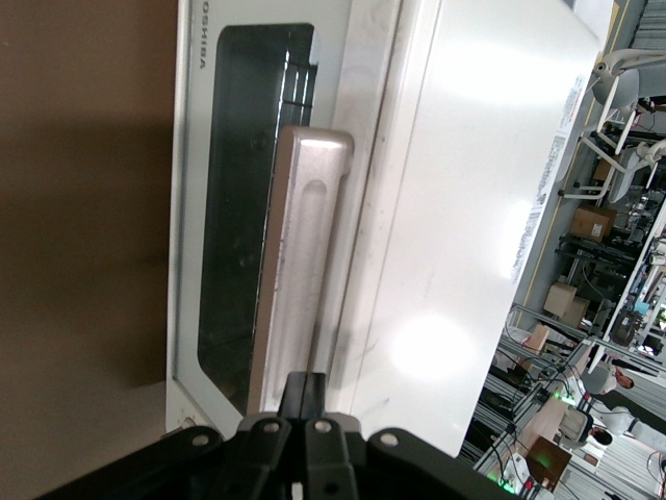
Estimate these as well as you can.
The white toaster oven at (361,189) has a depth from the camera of 15.5 cm.
